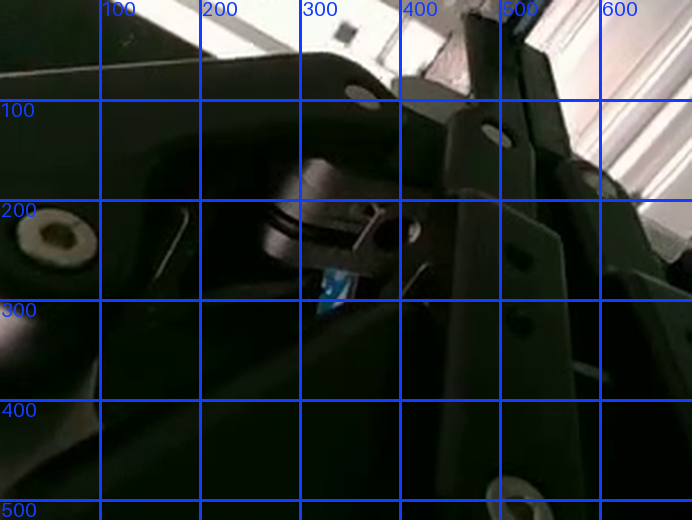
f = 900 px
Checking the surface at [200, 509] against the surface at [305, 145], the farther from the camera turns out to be the surface at [305, 145].
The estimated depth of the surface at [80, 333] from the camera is 75 mm.
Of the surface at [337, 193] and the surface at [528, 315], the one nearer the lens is the surface at [528, 315].
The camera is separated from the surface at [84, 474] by 66 mm.
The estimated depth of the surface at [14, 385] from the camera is 77 mm.
